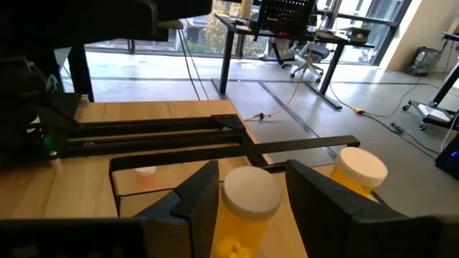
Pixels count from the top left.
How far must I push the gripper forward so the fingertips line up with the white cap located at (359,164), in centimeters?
1.7 centimeters
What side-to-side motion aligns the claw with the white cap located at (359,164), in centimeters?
5.9 centimeters to the right
